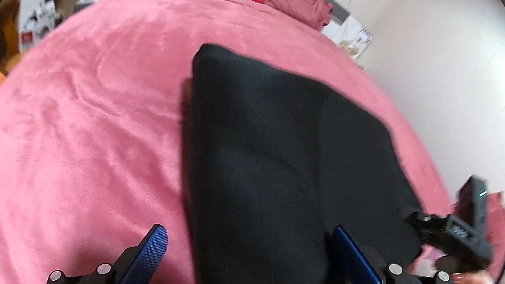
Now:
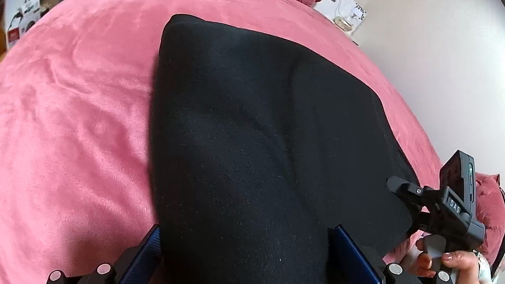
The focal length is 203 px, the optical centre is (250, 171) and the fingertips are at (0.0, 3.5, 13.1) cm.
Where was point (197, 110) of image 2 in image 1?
[234, 147]
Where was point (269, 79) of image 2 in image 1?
[298, 118]
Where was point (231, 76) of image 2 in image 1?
[265, 114]
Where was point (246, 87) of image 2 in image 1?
[279, 125]
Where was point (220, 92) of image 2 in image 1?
[256, 130]
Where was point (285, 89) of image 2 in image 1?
[313, 128]
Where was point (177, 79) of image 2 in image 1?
[213, 113]
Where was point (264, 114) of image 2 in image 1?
[294, 154]
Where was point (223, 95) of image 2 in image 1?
[260, 133]
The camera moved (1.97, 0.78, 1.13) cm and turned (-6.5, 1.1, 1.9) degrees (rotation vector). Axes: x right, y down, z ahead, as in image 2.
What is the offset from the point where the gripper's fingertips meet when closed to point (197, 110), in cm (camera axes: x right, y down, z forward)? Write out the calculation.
Same point in image 1: (234, 147)
Lens distortion: too large to triangulate
Depth ≈ 12.4 cm
Right of the camera ≈ -3.4 cm
Down from the camera ≈ -3.9 cm
Offset = (right, down, depth) - fingertips = (-3.4, -3.9, 12.4) - (0.0, 3.5, 13.1) = (-3.4, -7.4, -0.7) cm
Would closing now pinch that exact spot? no
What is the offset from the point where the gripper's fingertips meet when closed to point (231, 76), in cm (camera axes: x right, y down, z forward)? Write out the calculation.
Same point in image 1: (265, 114)
Lens distortion: small
With the camera's turn undone = (265, 114) rotated by (6.5, -1.1, -1.9) degrees = (259, 88)
Shift in x = 259 - 231 = 28 px
Pixels from centre = 259 - 250 = 9 px
Depth = (focal length × move right - pixels from centre × move ahead) / shift = (203 × 1.97 - 9 × 1.13) / 28 = (399.91 - 10.17) / 28 = 389.74 / 28 = 13.9 cm
Right of the camera ≈ -1.4 cm
Down from the camera ≈ -7.0 cm
Offset = (right, down, depth) - fingertips = (-1.4, -7.0, 13.9) - (0.0, 3.5, 13.1) = (-1.4, -10.5, 0.8) cm
Would closing now pinch that exact spot? no
